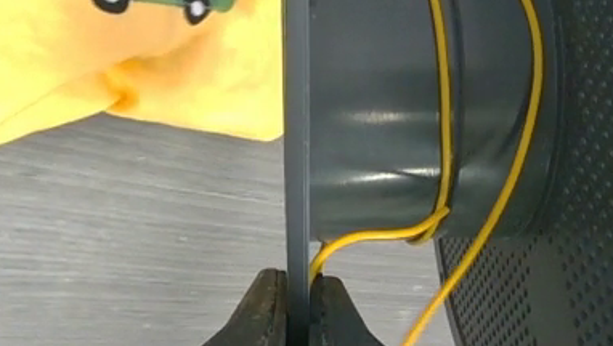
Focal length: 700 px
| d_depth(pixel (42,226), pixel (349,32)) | 18.5 cm |
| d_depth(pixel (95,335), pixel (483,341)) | 17.9 cm |
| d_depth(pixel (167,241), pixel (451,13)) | 22.5 cm |
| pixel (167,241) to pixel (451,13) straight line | 26.2 cm |
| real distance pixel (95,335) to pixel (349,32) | 27.5 cm |
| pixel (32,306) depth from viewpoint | 34.7 cm |
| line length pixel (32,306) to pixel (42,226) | 4.2 cm |
